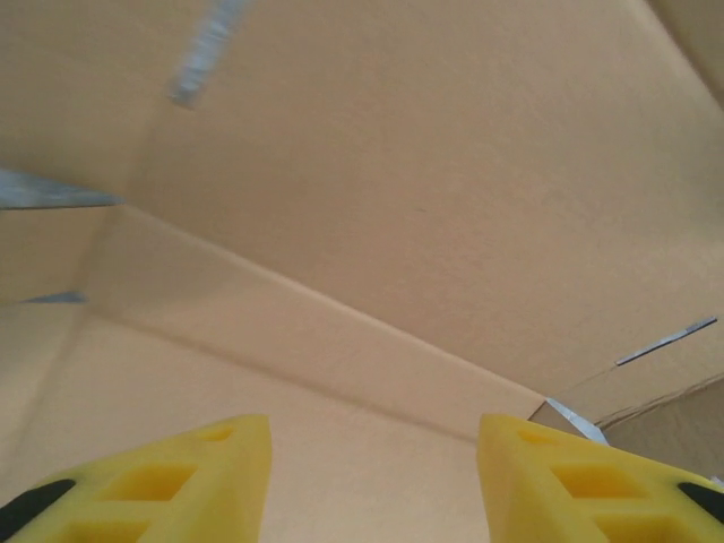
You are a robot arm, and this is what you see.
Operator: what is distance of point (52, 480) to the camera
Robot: 2.5 in.
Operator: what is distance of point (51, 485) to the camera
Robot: 2.5 in.
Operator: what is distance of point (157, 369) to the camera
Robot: 8.3 in.
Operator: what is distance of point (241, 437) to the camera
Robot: 3.1 in.
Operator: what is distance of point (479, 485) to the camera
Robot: 11.6 in.
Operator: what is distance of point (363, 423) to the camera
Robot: 10.3 in.
